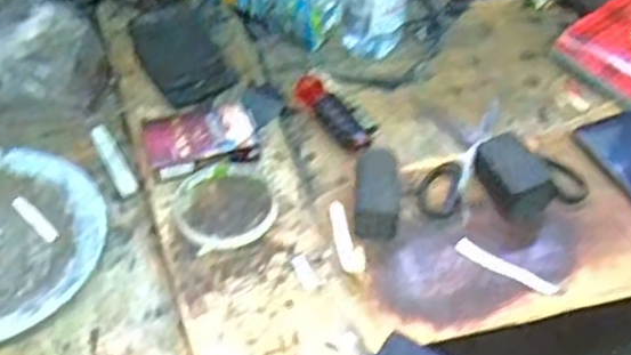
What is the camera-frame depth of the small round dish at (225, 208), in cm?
69.6
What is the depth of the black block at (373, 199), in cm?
69.6
